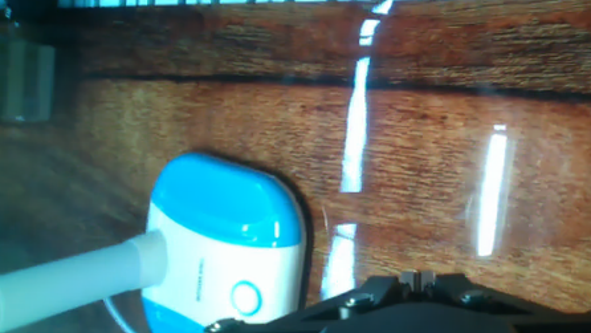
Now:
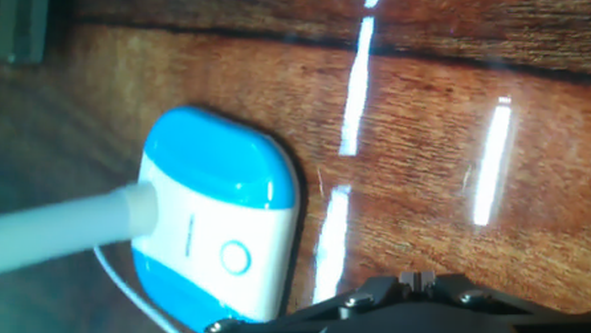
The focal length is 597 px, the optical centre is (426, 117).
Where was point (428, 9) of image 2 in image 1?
[419, 43]
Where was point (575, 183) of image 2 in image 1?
[570, 197]
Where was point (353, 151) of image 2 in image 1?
[355, 184]
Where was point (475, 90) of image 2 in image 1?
[468, 116]
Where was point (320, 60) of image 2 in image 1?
[318, 98]
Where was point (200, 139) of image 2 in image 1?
[207, 183]
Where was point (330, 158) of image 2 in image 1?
[333, 192]
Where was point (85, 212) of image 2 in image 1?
[98, 261]
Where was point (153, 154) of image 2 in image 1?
[160, 202]
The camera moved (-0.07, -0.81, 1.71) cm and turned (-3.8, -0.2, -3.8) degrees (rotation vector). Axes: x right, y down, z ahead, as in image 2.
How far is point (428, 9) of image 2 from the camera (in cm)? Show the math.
Match in image 1: (419, 43)
Lens distortion: small
Without the rotation = (419, 43) rotated by (3.8, 0.2, 3.8) degrees = (427, 2)
Shift in y = 2 − 9 = -7 px, too small to triangulate
Depth by eye ≈ 37.9 cm
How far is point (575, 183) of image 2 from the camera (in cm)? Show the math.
Match in image 1: (570, 197)
Lens distortion: small
Without the rotation = (570, 197) rotated by (3.8, 0.2, 3.8) degrees = (567, 166)
Shift in y = 166 − 183 = -17 px
Pixels from centre = 166 − 117 = 49 px
Depth = (focal length × move down − pixels from centre × move ahead) / shift = (597 × (-0.81) − 49 × 1.71) / (-17) = (-483.57 − 83.79) / (-17) = -567.36 / (-17) = 33.4 cm
